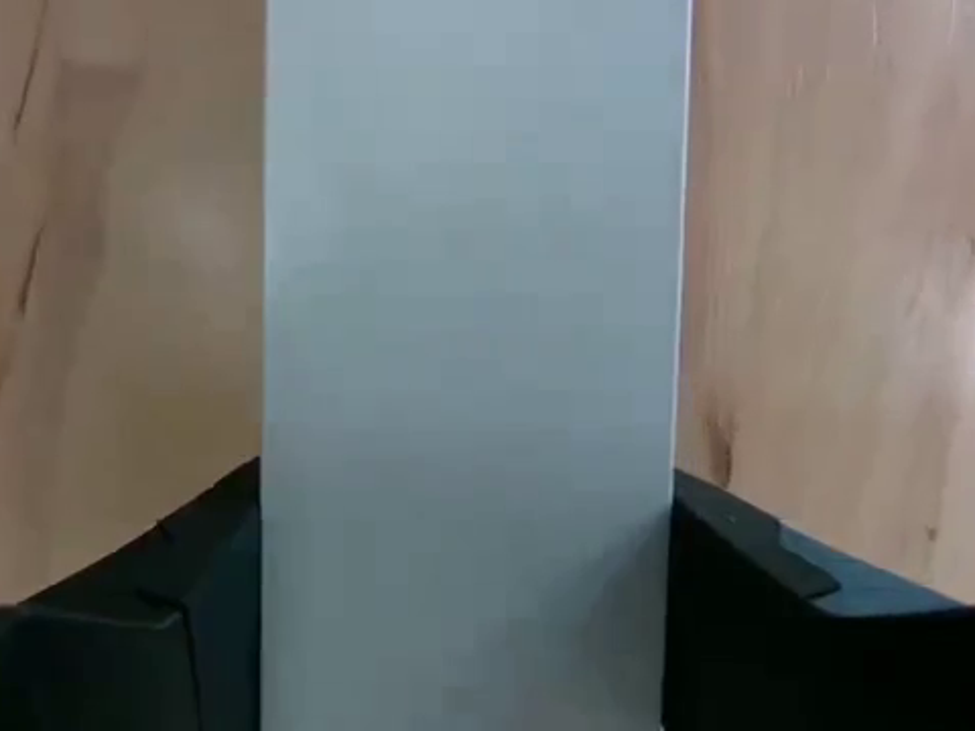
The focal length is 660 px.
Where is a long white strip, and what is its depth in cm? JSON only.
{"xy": [474, 175], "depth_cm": 7.6}
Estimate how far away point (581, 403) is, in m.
0.077
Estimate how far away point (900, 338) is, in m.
0.125
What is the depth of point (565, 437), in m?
0.077
